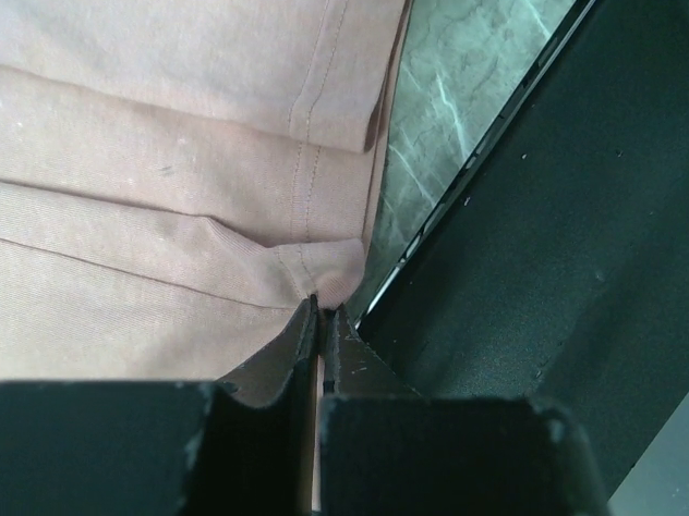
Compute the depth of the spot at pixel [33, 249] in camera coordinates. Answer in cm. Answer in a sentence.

The z-distance from the camera to the spot at pixel [33, 249] is 15.5 cm.

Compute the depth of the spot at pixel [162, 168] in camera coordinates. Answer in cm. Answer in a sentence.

The z-distance from the camera to the spot at pixel [162, 168] is 15.5 cm.

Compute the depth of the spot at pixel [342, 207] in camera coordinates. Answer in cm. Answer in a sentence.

The z-distance from the camera to the spot at pixel [342, 207] is 15.6 cm.

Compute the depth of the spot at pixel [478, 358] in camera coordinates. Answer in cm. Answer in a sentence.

The z-distance from the camera to the spot at pixel [478, 358] is 16.3 cm.

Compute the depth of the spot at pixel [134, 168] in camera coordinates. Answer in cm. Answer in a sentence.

The z-distance from the camera to the spot at pixel [134, 168] is 15.5 cm.

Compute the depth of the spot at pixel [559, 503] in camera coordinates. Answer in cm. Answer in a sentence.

The z-distance from the camera to the spot at pixel [559, 503] is 2.9 cm.

